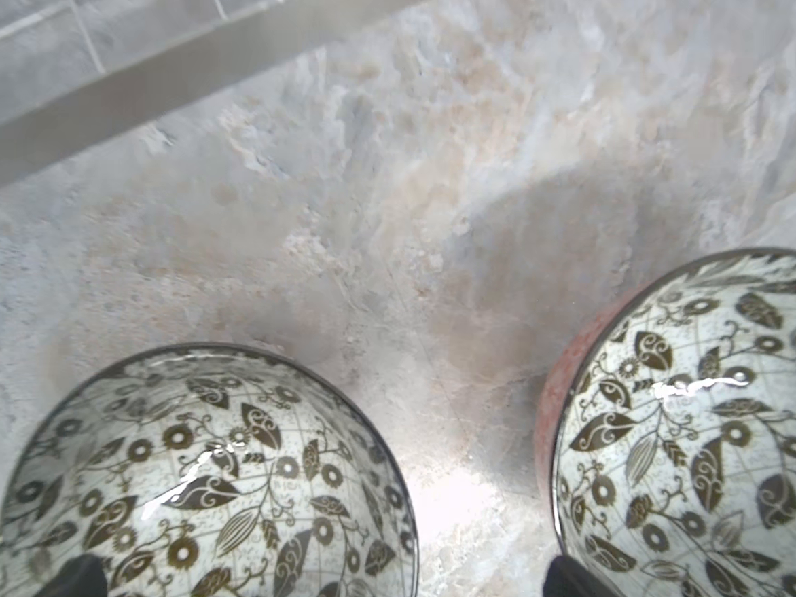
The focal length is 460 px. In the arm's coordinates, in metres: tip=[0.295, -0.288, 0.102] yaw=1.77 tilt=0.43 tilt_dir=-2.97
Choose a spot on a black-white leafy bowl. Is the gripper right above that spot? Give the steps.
Black-white leafy bowl: at (202, 498)
Going straight down, the gripper lands at: (323, 450)
Error right in the image ≈ -0.047 m
Error up in the image ≈ -0.018 m
Image right, in the arm's axes = (cos(yaw), sin(yaw)) = (cos(1.77), sin(1.77)) = (-0.198, 0.980)
Image up, in the arm's axes = (-sin(yaw), cos(yaw)) = (-0.980, -0.198)
Move = error right × image right + error up × image up = -0.047 × (-0.198, 0.980) + (-0.018) × (-0.980, -0.198) = (0.027, -0.042) m
Goal = tip + move = (0.295, -0.288) + (0.027, -0.042) = (0.322, -0.330) m
Length of the move = √(0.027² + (-0.042)²) = 0.050 m
Lined up (within 0.02 m)? 0.050 ≥ 0.02, so no
